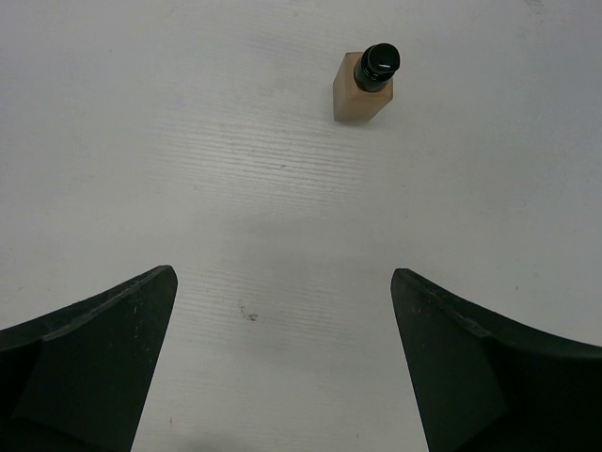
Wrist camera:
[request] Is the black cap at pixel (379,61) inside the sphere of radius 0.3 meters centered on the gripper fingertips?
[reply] Yes.
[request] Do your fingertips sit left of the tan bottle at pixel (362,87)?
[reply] Yes.
